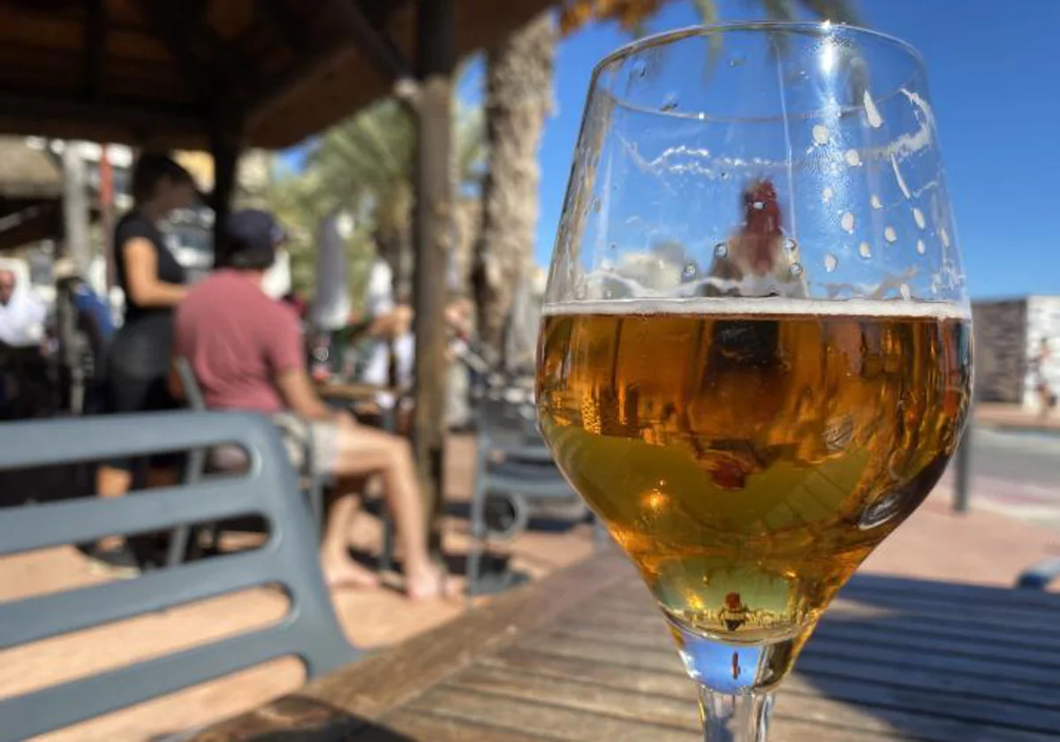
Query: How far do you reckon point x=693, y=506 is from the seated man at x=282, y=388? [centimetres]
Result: 279 centimeters
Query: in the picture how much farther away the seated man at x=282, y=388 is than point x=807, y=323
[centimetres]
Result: 258 centimeters
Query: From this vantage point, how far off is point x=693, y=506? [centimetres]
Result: 220 centimeters
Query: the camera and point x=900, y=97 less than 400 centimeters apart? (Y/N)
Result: Y
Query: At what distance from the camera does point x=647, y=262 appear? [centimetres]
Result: 223 centimeters
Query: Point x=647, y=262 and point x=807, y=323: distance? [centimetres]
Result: 27 centimeters
